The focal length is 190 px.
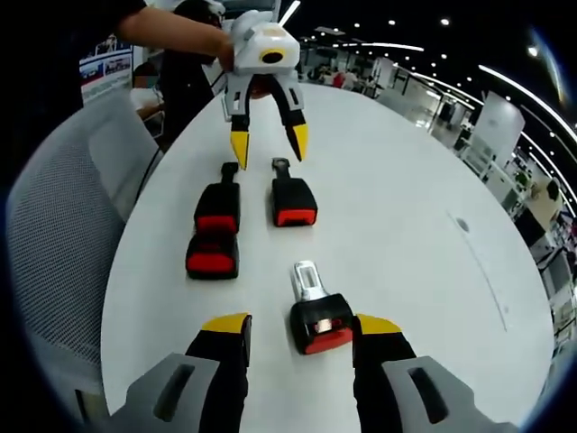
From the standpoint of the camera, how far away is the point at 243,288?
0.576ft

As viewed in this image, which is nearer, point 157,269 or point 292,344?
point 292,344

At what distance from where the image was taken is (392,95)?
119.2 cm

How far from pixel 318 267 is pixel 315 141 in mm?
325

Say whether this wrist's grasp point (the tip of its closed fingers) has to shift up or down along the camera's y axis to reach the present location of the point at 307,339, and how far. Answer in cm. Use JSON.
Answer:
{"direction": "down", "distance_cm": 2.6}

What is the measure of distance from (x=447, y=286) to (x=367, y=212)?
0.557 ft

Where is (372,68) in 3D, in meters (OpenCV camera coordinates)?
(2.326, -4.672, 3.948)

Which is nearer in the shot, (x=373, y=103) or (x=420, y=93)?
(x=373, y=103)

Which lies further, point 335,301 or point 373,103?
point 373,103

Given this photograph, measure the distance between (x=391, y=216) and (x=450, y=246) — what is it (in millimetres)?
130

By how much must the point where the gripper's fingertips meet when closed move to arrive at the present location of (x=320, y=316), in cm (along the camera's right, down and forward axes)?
(1.6, 1.2, 1.5)

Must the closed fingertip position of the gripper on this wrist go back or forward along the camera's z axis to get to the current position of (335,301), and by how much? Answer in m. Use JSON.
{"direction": "forward", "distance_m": 0.025}

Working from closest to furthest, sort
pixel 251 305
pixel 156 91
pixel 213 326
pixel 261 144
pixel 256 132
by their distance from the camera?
pixel 213 326
pixel 251 305
pixel 261 144
pixel 256 132
pixel 156 91

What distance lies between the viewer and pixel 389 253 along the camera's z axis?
225mm

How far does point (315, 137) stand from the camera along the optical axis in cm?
43.3

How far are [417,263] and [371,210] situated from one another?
10.7 centimetres

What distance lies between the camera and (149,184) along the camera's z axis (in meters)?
0.256

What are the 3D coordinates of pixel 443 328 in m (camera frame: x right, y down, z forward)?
(0.183, 0.129, 0.157)

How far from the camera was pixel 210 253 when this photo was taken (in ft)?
0.526

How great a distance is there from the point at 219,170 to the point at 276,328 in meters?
0.257

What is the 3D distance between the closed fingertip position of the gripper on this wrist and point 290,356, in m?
0.055

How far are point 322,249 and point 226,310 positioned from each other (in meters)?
0.124

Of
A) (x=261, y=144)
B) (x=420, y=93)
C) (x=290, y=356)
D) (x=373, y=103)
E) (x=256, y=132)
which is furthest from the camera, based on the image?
(x=420, y=93)

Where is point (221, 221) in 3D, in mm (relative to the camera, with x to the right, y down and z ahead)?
(-78, -3, 194)

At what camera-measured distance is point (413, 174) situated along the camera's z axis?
39.7 cm

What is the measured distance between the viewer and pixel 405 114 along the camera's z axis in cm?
105.2

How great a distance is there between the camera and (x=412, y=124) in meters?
0.885
